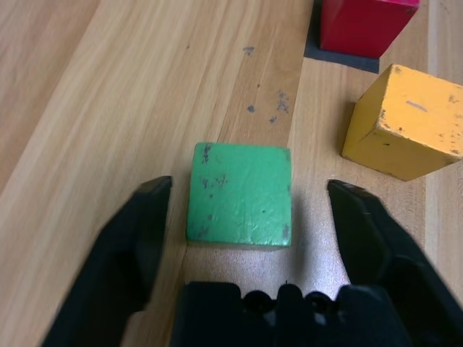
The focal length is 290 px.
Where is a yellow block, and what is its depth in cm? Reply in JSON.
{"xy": [406, 131], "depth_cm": 12.2}
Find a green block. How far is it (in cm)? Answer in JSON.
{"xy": [240, 189], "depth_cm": 10.6}
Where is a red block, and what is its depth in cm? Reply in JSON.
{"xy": [357, 27], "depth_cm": 16.0}
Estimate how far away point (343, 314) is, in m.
0.06
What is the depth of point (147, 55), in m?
0.17
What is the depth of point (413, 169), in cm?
14.0
